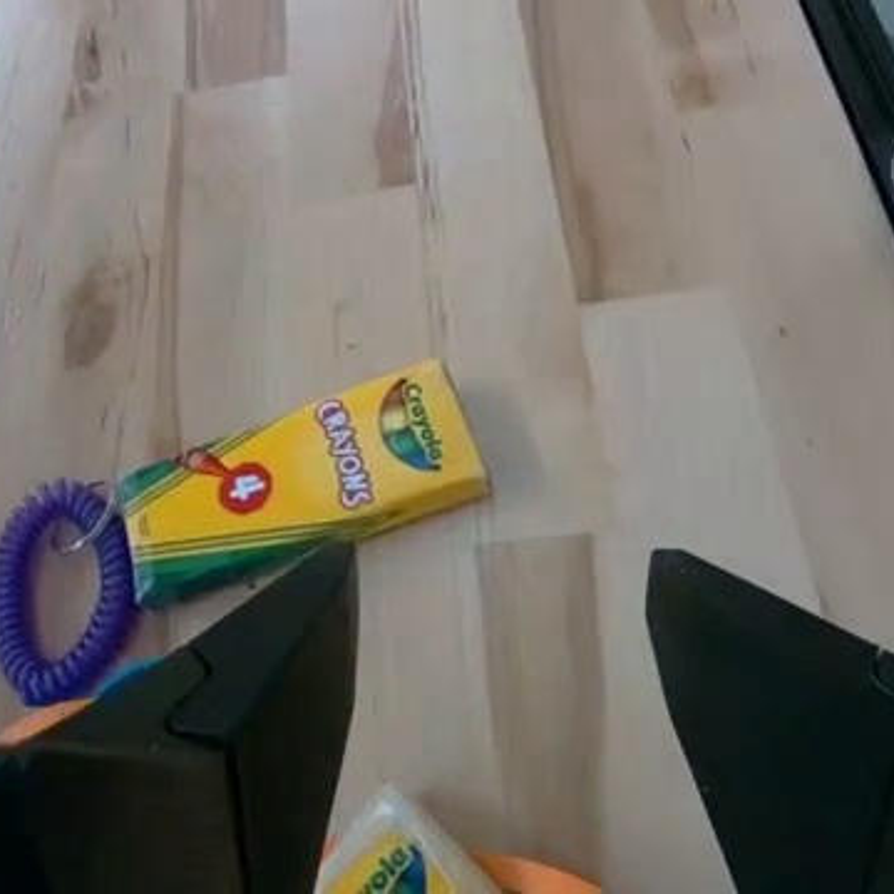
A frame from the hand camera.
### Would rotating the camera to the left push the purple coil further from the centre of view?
No

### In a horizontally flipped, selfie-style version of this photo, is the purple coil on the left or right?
Right

